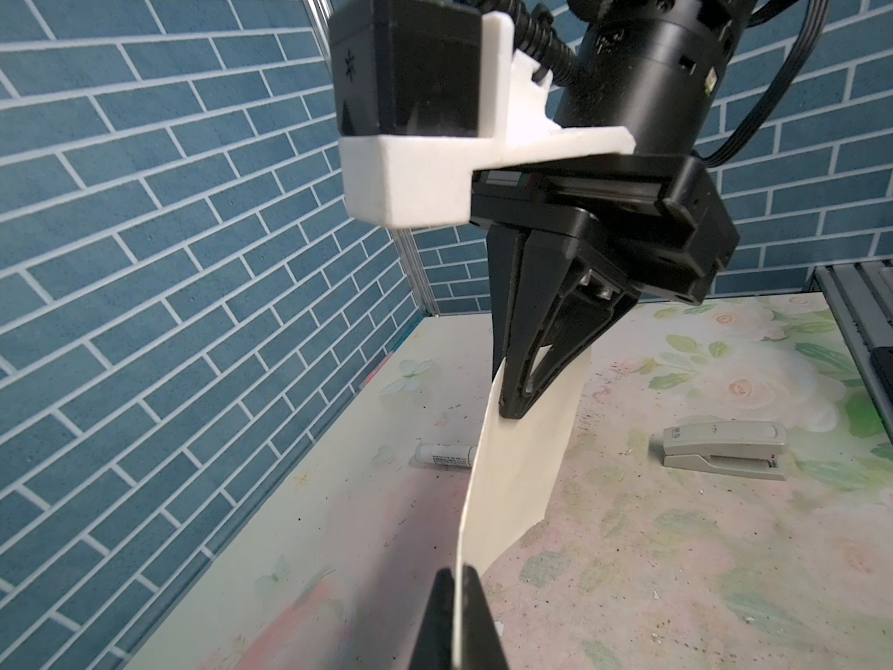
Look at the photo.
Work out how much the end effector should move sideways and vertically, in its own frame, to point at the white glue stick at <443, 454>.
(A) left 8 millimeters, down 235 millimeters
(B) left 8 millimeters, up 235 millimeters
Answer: (A)
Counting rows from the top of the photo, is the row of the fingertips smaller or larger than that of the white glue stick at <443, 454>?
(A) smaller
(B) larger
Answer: (B)
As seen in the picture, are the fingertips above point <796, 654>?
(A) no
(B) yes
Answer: (B)
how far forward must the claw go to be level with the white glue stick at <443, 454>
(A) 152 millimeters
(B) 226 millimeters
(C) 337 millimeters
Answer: (C)
